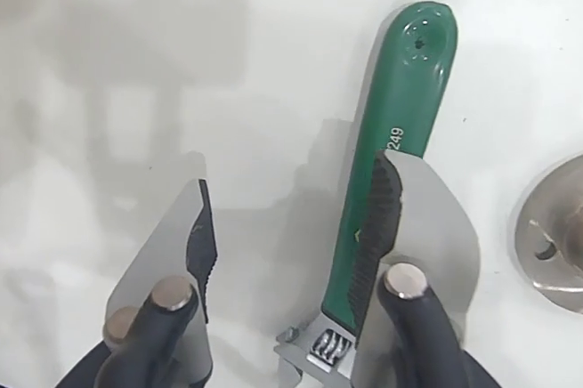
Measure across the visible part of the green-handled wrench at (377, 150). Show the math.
Actual size ≈ 13.2 cm
Endpoints: (316, 378), (417, 2)
Apparent size = √((417 - 316)² + (378 - 2)²) = 389 px
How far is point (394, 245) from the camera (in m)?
0.089
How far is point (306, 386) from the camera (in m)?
0.180
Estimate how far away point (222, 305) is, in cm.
17.1
